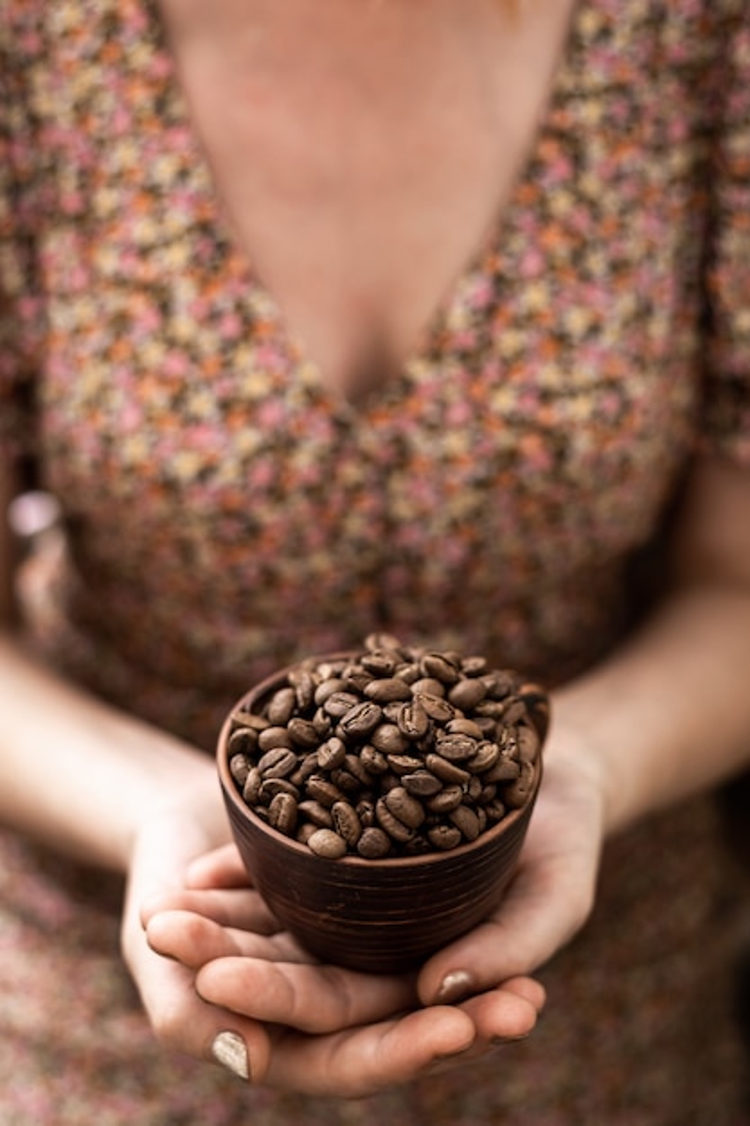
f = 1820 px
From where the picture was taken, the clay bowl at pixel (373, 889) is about 46cm away.
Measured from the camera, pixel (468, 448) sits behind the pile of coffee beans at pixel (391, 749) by 15cm.
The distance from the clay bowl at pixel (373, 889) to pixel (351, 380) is 21cm.
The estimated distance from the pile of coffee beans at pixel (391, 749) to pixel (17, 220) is 26cm.
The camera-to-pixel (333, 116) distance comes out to 62cm.
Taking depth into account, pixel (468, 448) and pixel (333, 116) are 12cm apart.
